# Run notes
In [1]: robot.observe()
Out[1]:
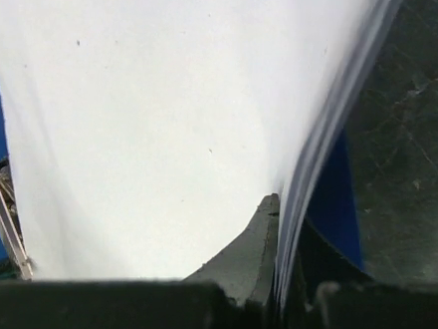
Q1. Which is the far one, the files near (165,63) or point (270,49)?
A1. The files near (165,63) is the farther one.

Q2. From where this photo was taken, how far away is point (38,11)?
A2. About 19.7 cm.

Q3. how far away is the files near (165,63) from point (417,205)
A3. Close to 9.9 cm.

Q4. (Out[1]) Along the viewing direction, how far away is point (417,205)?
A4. The camera is 12.0 cm from point (417,205).

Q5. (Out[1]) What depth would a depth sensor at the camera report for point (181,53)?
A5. Roughly 15.0 cm.

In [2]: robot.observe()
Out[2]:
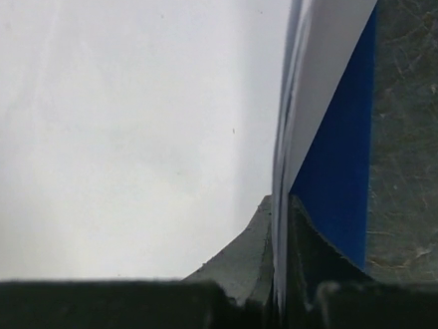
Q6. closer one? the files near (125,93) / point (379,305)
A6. That would be point (379,305).

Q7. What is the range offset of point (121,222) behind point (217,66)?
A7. Roughly 5.7 cm farther from the camera.

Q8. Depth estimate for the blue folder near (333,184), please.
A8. 16.4 cm.

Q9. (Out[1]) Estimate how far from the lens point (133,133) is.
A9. Looks like 18.3 cm.

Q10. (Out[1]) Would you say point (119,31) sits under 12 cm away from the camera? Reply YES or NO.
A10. NO

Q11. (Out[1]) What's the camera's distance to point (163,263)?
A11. I'd say 20.4 cm.

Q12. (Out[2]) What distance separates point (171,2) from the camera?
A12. I'd say 15.4 cm.

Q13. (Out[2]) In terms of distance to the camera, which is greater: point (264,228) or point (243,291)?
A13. Point (264,228), I'd say.

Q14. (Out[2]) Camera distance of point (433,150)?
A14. I'd say 14.2 cm.

